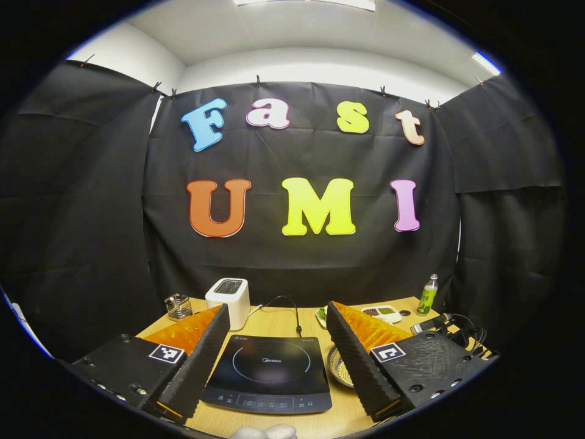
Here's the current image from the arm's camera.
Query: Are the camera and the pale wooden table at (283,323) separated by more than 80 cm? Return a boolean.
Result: false
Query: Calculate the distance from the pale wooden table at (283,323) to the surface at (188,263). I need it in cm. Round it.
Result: 52 cm
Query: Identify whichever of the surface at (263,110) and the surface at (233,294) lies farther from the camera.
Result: the surface at (263,110)
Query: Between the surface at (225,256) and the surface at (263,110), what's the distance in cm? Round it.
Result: 86 cm
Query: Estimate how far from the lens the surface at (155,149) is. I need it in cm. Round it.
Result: 80 cm
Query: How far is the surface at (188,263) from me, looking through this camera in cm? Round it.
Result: 79 cm
